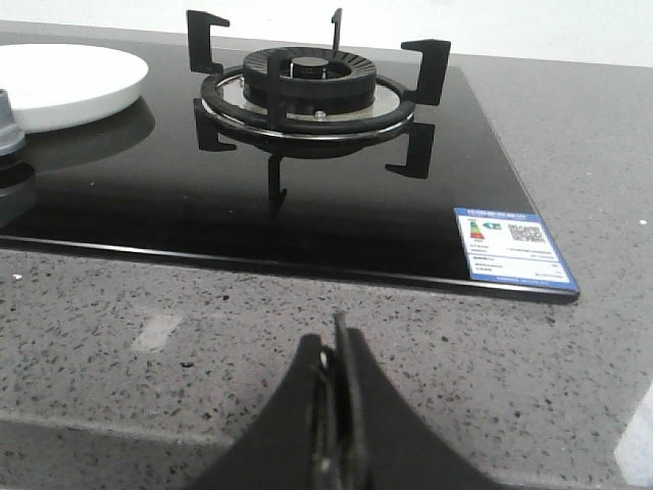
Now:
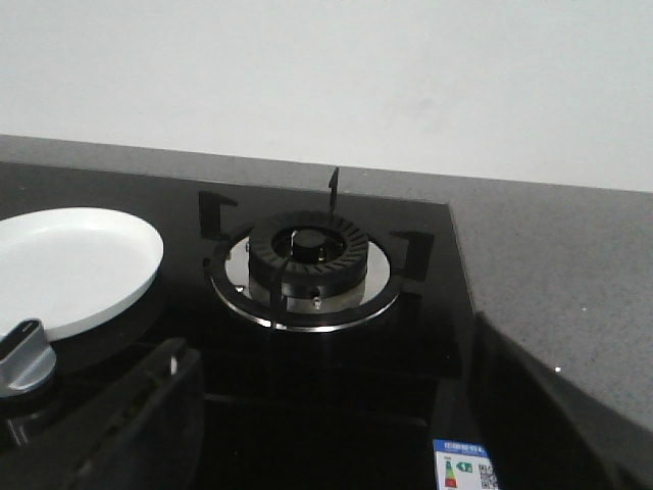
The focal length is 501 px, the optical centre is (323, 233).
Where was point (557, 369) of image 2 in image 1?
[588, 173]
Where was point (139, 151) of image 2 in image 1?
[125, 31]
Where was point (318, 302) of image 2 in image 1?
[322, 115]
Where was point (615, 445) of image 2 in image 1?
on the gripper
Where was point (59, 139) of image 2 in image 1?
[41, 21]
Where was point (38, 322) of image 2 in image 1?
[3, 91]
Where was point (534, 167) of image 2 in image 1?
[549, 44]
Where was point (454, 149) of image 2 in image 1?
[464, 23]
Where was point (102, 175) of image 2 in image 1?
[85, 42]
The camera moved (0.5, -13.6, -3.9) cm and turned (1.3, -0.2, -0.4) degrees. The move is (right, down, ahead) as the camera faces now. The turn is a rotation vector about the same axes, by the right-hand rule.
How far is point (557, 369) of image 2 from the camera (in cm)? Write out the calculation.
In image 1: (588, 173)
Lens distortion: small
With the camera's turn undone = (588, 173) rotated by (-1.3, 0.2, 0.4) degrees = (590, 186)
Shift in y = 186 - 369 = -183 px
Pixels from centre = 186 - 233 = -47 px
Depth = (focal length * move down - pixels from centre * move ahead) / shift = (501 * (-13.6) - (-47) * (-3.9)) / (-183) = (-6813.6 - 183.3) / (-183) = -6996.9 / (-183) = 38.2 cm
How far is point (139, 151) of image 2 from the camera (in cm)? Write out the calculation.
In image 1: (125, 31)
Lens distortion: small
With the camera's turn undone = (125, 31) rotated by (-1.3, 0.2, 0.4) degrees = (130, 43)
Shift in y = 43 - 151 = -108 px
Pixels from centre = 43 - 233 = -190 px
Depth = (focal length * move down - pixels from centre * move ahead) / shift = (501 * (-13.6) - (-190) * (-3.9)) / (-108) = (-6813.6 - 741) / (-108) = -7554.6 / (-108) = 70.0 cm
